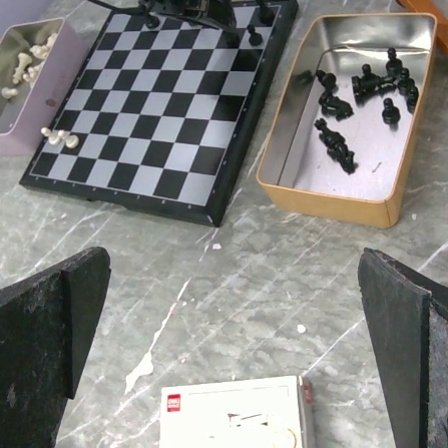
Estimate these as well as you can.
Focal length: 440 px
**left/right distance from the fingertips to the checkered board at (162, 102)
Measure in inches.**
left 3.7 in

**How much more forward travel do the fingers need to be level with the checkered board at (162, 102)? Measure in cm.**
approximately 32.9 cm

